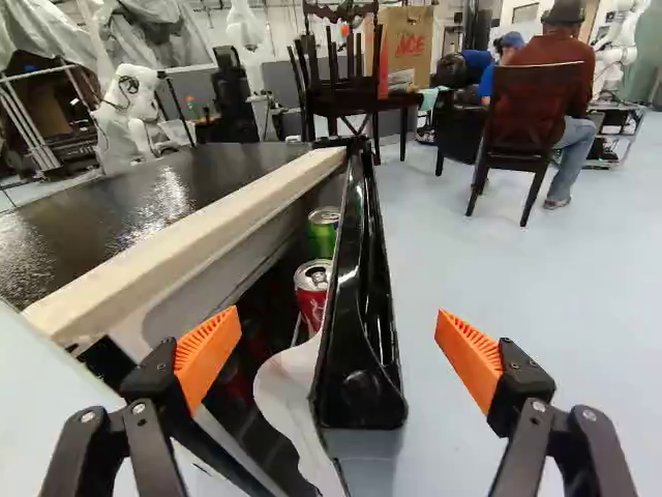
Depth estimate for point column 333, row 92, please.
about 1855 millimeters
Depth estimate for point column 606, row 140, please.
about 2273 millimeters
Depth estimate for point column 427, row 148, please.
about 3570 millimeters
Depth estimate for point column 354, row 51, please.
about 2010 millimeters
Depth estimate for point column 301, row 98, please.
about 2290 millimeters
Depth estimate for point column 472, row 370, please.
about 134 millimeters
